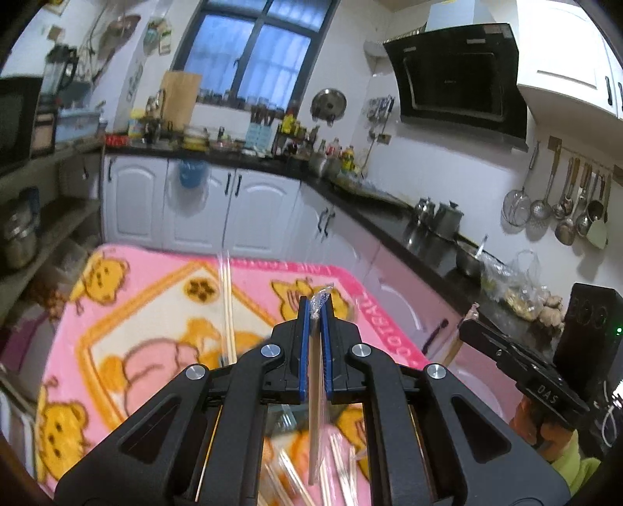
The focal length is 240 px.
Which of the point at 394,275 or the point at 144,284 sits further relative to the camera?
the point at 394,275

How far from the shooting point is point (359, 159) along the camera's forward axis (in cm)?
178.7

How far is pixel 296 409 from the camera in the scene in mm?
236

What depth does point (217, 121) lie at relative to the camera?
1.55 meters

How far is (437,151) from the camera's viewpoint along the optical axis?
1.20 m

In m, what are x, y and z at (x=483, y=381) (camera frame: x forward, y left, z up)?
(0.404, -0.421, -0.326)

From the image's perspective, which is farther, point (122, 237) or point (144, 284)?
point (122, 237)

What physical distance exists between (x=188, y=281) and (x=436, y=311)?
643 mm

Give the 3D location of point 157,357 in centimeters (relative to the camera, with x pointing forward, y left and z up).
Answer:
(31.6, 26.2, -18.7)

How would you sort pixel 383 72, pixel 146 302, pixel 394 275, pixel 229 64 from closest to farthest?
pixel 146 302
pixel 394 275
pixel 229 64
pixel 383 72

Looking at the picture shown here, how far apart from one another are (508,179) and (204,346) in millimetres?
1288

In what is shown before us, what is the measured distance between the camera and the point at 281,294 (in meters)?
0.60

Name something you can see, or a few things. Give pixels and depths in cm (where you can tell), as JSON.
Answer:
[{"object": "black countertop", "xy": [389, 225]}, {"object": "black box", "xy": [587, 334]}, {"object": "pink bear blanket", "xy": [155, 311], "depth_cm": 40.2}]

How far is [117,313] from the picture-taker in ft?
1.14

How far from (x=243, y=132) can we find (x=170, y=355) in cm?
174.0

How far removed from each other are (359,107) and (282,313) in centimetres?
198.6

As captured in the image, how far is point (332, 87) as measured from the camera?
67.41 inches

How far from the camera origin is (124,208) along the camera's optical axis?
3.663ft
